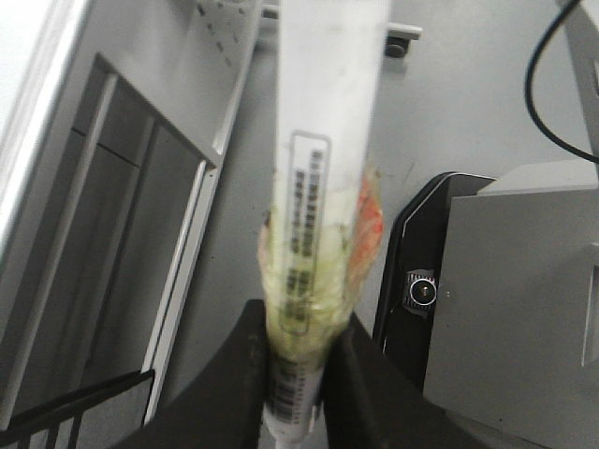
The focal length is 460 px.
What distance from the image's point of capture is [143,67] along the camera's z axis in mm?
438

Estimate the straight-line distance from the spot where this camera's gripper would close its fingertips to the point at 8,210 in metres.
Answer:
0.22

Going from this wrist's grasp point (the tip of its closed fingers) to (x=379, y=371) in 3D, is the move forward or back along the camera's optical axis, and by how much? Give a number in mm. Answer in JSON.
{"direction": "back", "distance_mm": 33}

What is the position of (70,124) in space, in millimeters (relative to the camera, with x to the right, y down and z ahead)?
(-153, -54, 311)

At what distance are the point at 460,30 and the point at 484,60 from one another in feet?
0.30

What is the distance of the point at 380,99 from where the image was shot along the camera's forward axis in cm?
108.7

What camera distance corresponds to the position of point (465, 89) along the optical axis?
106.5cm

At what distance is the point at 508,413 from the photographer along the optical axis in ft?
1.86

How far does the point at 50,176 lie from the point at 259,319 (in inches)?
9.83

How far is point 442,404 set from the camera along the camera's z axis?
732 millimetres

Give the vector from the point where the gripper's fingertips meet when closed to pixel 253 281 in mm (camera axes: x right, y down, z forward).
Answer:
(-106, 138, 929)

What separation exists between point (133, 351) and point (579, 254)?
2.941 feet

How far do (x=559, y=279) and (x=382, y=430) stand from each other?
53.4cm

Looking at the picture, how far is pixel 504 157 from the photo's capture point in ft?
3.38

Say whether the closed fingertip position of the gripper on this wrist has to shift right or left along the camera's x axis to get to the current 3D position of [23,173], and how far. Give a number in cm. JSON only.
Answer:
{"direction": "left", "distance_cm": 15.7}

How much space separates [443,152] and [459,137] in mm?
51

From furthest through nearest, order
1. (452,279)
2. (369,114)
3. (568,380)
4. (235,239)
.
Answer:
1. (235,239)
2. (452,279)
3. (568,380)
4. (369,114)

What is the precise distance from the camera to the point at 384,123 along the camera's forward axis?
107.7 centimetres

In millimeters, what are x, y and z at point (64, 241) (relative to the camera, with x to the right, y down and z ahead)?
(-190, 29, 375)

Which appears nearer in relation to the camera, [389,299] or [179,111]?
[179,111]

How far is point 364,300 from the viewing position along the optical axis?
1.02 m

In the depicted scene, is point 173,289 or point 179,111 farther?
point 173,289

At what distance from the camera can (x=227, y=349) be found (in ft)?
0.29

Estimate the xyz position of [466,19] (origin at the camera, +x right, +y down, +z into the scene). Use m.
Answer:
(0.391, -0.439, 1.095)

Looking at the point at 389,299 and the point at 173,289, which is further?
the point at 389,299

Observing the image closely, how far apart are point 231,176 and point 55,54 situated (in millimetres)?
820

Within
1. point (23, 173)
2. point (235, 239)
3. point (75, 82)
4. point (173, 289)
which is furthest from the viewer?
point (235, 239)
